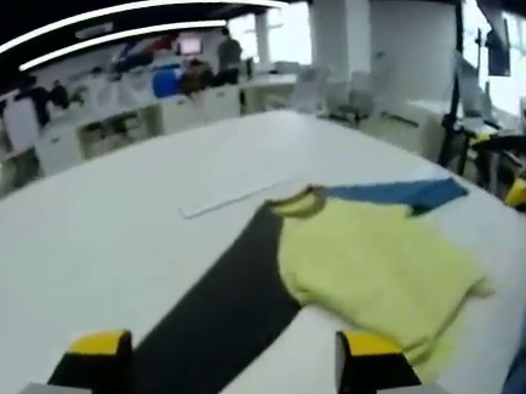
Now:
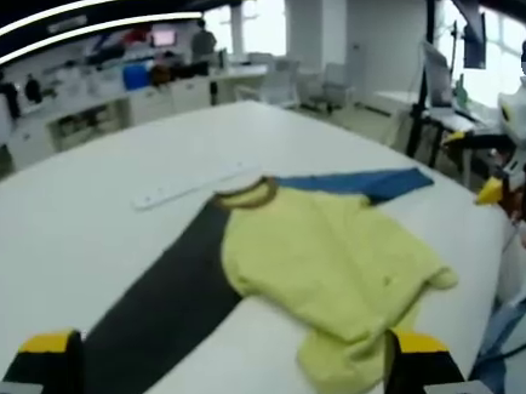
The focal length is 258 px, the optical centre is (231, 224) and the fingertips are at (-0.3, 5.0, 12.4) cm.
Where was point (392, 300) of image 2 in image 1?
[439, 308]
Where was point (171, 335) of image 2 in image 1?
[231, 344]
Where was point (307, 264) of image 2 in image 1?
[361, 273]
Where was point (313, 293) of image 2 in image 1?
[368, 302]
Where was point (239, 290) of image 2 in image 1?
[298, 298]
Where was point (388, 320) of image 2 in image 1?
[437, 328]
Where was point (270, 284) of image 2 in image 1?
[329, 292]
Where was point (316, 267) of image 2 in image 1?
[369, 276]
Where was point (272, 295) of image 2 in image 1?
[330, 303]
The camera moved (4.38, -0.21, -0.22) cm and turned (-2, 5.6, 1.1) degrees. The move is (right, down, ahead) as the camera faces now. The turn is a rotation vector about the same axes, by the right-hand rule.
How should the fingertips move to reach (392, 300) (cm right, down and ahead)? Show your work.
In image 1: (439, 308)
Lens distortion: too large to triangulate
Depth ≈ 27.2 cm
Right of the camera ≈ 20.5 cm
Down from the camera ≈ 9.6 cm
Offset = (right, down, depth) - fingertips = (20.5, 9.6, 27.2) - (-0.3, 5.0, 12.4) = (20.8, 4.6, 14.8) cm
Between the fingers? no
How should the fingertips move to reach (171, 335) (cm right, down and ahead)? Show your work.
In image 1: (231, 344)
Lens distortion: too large to triangulate
Depth ≈ 27.1 cm
Right of the camera ≈ -6.8 cm
Down from the camera ≈ 12.7 cm
Offset = (right, down, depth) - fingertips = (-6.8, 12.7, 27.1) - (-0.3, 5.0, 12.4) = (-6.5, 7.7, 14.7) cm
Between the fingers? no
